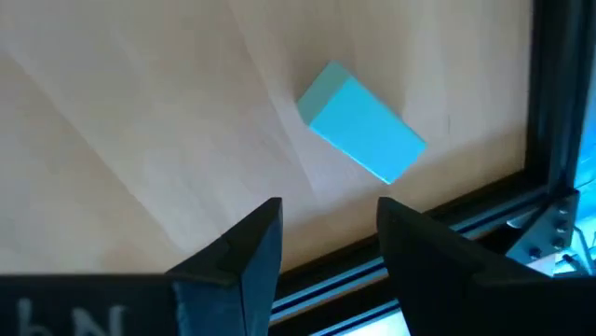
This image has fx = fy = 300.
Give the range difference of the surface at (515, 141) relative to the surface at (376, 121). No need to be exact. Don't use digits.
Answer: Seven centimetres.
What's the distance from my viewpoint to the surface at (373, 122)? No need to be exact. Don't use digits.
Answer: Fourteen centimetres.
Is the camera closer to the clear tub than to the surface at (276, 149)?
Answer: No clear tub in view.
